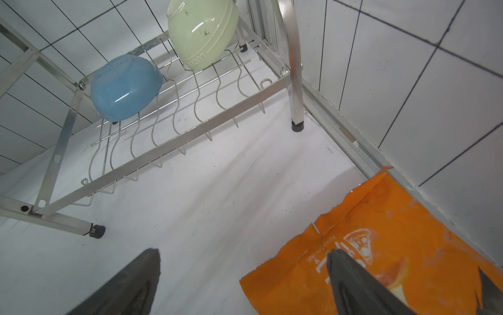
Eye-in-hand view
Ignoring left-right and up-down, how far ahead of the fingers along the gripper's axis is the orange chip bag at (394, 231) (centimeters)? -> 3.7 cm
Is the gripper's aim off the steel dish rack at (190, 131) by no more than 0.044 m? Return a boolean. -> False
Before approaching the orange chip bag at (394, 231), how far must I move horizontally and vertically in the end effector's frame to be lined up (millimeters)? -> Right 116 mm / down 21 mm
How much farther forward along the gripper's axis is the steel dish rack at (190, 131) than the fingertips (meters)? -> 0.107 m
